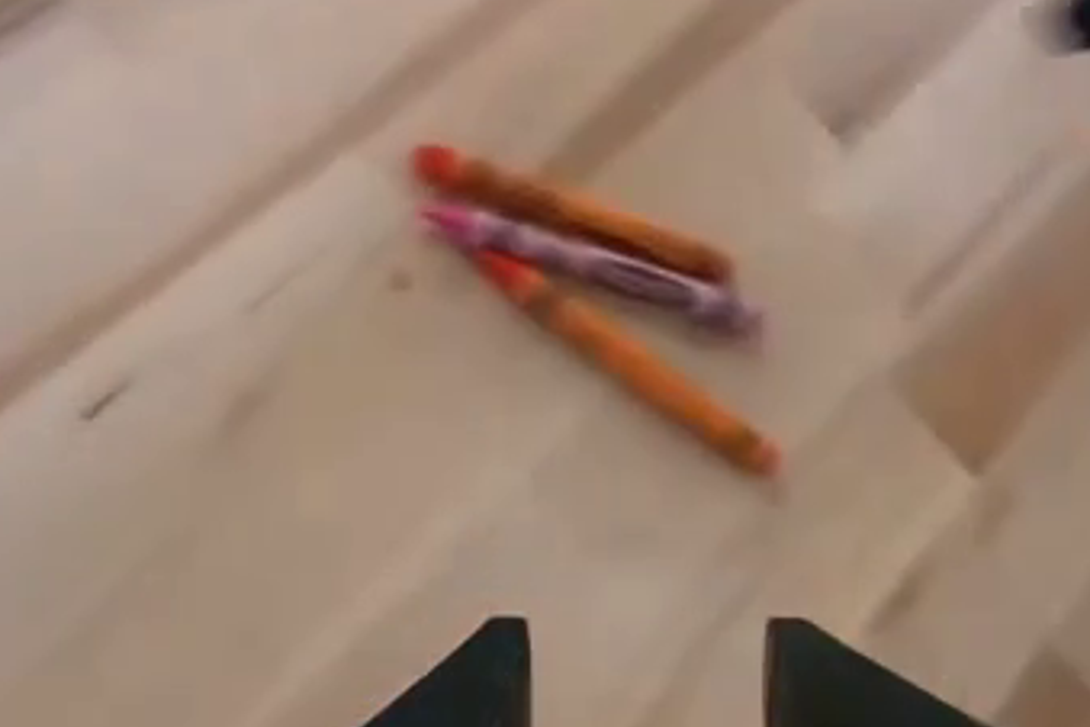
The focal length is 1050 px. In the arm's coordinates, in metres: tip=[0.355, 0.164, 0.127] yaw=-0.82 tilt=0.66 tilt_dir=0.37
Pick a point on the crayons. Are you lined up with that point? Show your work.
Crayons: pixel (599, 265)
Spot straight below the gripper: (441, 723)
Error right in the image ≈ 0.035 m
Error up in the image ≈ 0.114 m
Image right, in the arm's axes = (cos(yaw), sin(yaw)) = (cos(-0.82), sin(-0.82)) = (0.682, -0.731)
Image up, in the arm's axes = (-sin(yaw), cos(yaw)) = (0.731, 0.682)
Move = error right * image right + error up * image up = 0.035 * (0.682, -0.731) + 0.114 * (0.731, 0.682) = (0.107, 0.052) m
New position = tip + move = (0.355, 0.164) + (0.107, 0.052) = (0.462, 0.216) m
Length of the move = sqrt(0.107^2 + 0.052^2) = 0.119 m
Lined up (within 0.02 m)? 0.119 >= 0.02, so no
